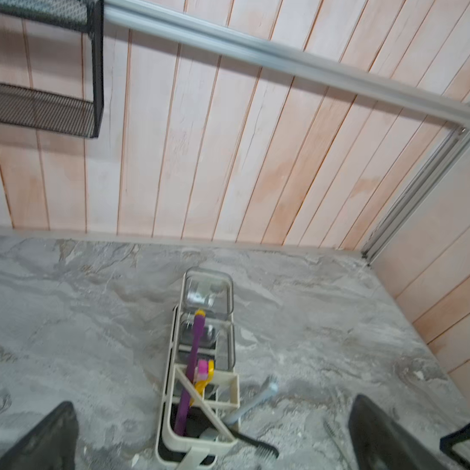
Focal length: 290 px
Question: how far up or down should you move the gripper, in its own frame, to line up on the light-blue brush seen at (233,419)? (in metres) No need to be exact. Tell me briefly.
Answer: 0.21m down relative to the gripper axis.

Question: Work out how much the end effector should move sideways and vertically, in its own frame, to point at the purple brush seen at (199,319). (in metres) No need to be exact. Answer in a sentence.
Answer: You'd move 0.01m left and 0.12m down.

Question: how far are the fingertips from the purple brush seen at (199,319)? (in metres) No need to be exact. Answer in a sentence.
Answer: I'd put it at 0.22m.

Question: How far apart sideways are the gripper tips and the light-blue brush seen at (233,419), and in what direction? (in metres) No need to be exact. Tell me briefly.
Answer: Just about 0.02m right.

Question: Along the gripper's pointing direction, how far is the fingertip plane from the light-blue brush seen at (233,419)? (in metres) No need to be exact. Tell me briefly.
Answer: Roughly 0.14m ahead of the tips.

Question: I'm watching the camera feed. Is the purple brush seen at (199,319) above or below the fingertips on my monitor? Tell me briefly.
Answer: The purple brush seen at (199,319) appears above the fingertips in the image.

